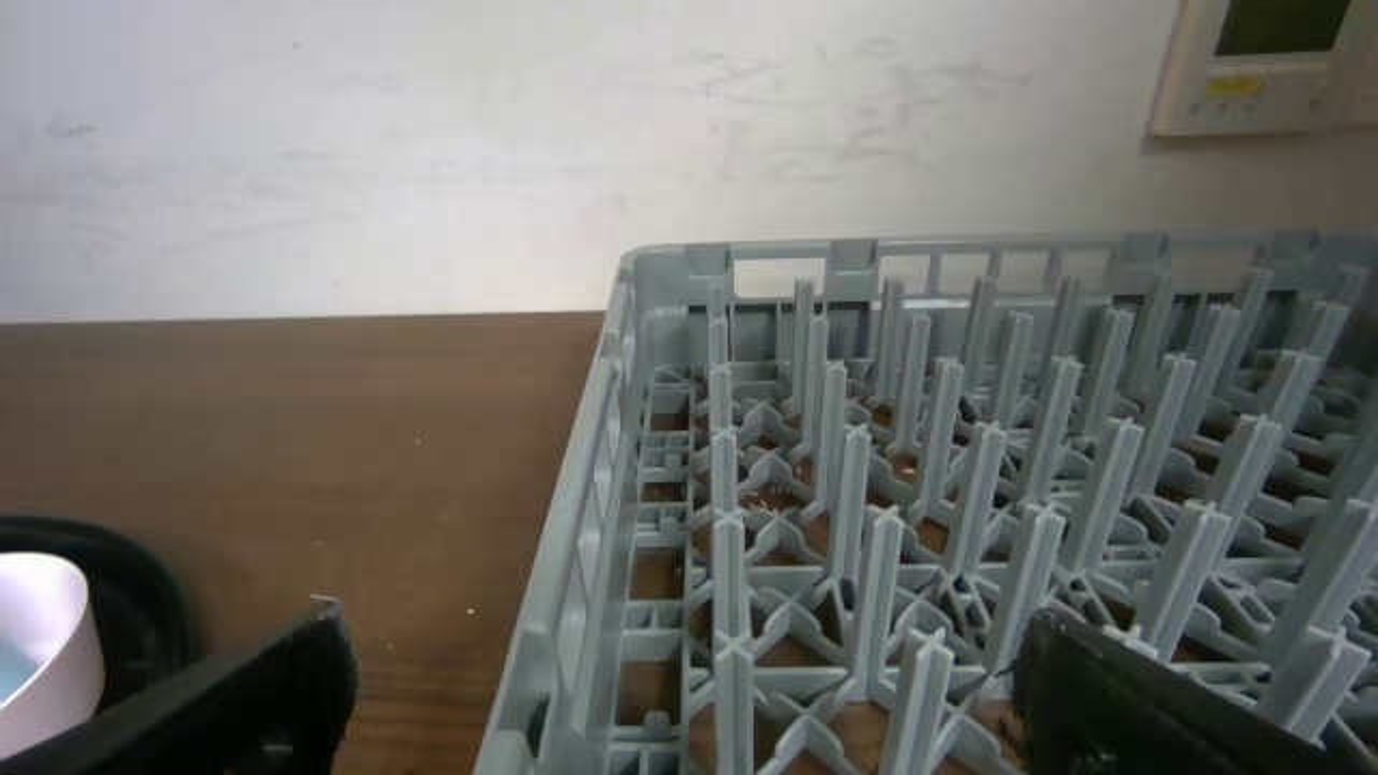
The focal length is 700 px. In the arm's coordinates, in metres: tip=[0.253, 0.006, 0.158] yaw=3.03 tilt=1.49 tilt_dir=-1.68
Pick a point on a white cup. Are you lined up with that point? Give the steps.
White cup: at (74, 666)
Going straight down, the gripper lands: below the image
Offset right in the image ≈ -0.234 m
Offset up in the image ≈ 0.109 m
Image right, in the arm's axes = (cos(yaw), sin(yaw)) = (cos(3.03), sin(3.03)) = (-0.994, 0.111)
Image up, in the arm's axes = (-sin(yaw), cos(yaw)) = (-0.111, -0.994)
Move = offset right × image right + offset up × image up = -0.234 × (-0.994, 0.111) + 0.109 × (-0.111, -0.994) = (0.220, -0.134) m
Goal = tip + move = (0.253, 0.006) + (0.220, -0.134) = (0.473, -0.128) m
Length of the move = √(0.220² + (-0.134)²) = 0.258 m
Lined up (within 0.02 m)? 0.258 ≥ 0.02, so no
